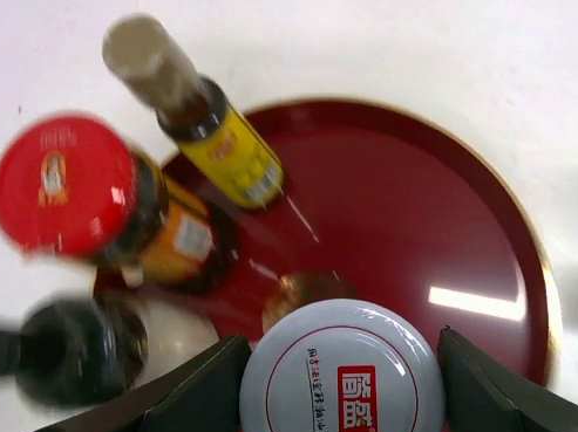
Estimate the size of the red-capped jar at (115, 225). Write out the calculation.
Physical span ≈ 13.2 cm
Opposite edges: (8, 147), (203, 289)
Span in pixels = sqrt((203 - 8)^2 + (289 - 147)^2) = 241 px
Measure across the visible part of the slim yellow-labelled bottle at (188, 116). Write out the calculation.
Physical span ≈ 3.4 cm
Opposite edges: (167, 135), (219, 89)
Span in pixels = sqrt((219 - 167)^2 + (135 - 89)^2) = 69 px
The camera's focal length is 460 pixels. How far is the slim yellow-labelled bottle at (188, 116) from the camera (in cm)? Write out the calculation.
Distance = focal length * physical span / span in pixels = 460 * 3.4 / 69 = 22.7 cm
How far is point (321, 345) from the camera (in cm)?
13.4
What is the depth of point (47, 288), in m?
0.340
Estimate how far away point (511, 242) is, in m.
0.302
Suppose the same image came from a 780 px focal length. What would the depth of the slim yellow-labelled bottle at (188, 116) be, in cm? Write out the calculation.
Distance = focal length * physical span / span in pixels = 780 * 3.4 / 69 = 38.4 cm
